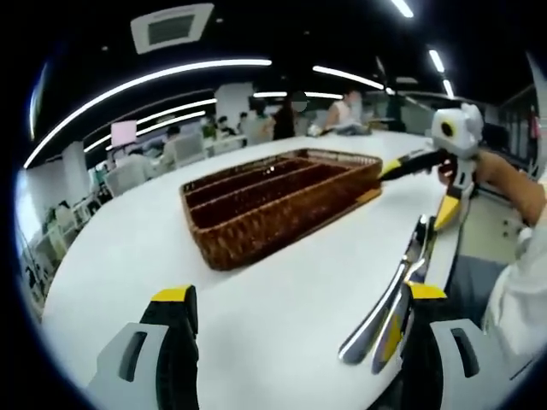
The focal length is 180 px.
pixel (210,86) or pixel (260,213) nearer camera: Pixel (260,213).
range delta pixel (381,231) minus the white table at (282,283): 2 inches.
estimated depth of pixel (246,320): 5 inches.
